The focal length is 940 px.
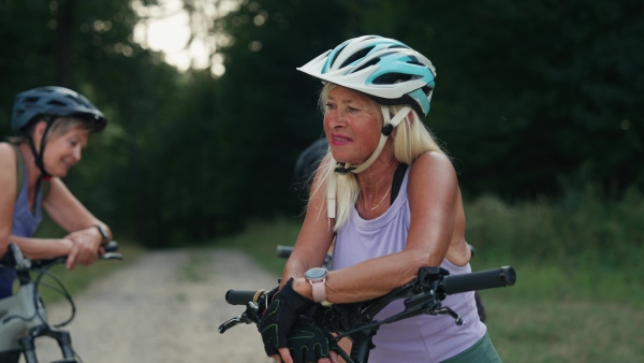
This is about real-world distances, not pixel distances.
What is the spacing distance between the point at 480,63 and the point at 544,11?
3373 mm

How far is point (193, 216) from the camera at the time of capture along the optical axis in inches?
2488

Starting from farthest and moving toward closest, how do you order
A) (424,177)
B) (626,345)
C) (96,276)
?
(96,276), (626,345), (424,177)

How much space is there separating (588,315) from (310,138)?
30.5 m

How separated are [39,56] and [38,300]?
25638 mm

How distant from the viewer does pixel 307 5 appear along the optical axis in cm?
3991

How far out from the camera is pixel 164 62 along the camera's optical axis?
39.3 metres

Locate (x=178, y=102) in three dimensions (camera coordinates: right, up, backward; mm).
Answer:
(-8743, 4813, -57406)

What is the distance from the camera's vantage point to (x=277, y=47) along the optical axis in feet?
136

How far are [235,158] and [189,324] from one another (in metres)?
34.0

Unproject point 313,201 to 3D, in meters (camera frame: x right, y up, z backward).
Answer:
(-0.02, -0.06, -2.89)

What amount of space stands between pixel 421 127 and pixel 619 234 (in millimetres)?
12570

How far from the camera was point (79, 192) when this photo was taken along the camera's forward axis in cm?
3158

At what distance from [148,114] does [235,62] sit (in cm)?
1138

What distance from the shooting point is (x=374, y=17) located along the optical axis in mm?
28031

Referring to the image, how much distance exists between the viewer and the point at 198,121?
183 feet

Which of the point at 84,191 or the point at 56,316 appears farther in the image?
the point at 84,191

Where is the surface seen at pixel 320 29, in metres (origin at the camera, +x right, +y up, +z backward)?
(-0.07, 6.45, -39.97)

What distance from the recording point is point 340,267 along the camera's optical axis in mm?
2803

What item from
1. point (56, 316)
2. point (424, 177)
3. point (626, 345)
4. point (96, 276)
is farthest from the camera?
point (96, 276)

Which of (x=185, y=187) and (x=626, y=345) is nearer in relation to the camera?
(x=626, y=345)

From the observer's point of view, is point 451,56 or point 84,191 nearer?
point 451,56

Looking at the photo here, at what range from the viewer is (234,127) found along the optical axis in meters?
44.6
